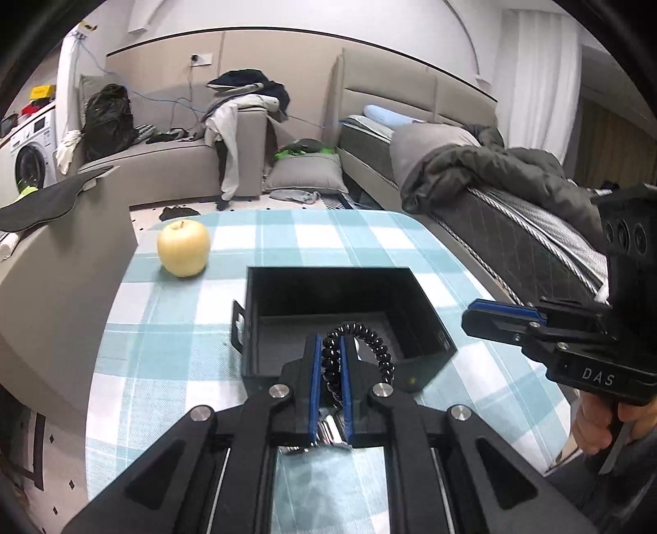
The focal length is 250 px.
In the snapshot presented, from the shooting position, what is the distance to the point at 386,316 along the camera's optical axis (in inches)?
12.12

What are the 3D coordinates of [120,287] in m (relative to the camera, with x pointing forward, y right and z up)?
(0.268, -0.295, -0.010)

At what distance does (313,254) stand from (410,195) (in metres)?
0.584

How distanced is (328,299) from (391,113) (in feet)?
5.475

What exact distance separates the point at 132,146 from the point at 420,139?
1.543 meters

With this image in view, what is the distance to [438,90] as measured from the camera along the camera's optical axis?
1.557m

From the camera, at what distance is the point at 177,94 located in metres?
1.085

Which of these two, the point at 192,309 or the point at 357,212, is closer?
the point at 192,309

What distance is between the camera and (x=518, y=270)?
21.74 inches

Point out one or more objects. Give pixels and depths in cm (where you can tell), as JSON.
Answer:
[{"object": "black beaded bracelet", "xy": [372, 341]}, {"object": "open black box", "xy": [407, 315], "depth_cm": 26.7}, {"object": "checked tablecloth", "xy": [173, 370], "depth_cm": 20.6}, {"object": "yellow apple", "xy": [184, 247], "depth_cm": 26.9}]

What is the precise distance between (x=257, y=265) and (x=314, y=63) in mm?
1844

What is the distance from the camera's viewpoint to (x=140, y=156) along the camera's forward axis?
898 millimetres

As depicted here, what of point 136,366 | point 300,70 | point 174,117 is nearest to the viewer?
point 136,366

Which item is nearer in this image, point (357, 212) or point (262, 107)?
point (357, 212)

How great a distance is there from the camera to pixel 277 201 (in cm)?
133.3

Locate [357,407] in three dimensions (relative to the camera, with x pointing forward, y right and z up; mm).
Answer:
(74, 9, -41)

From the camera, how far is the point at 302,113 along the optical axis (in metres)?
1.582

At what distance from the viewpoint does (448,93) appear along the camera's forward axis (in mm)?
1587
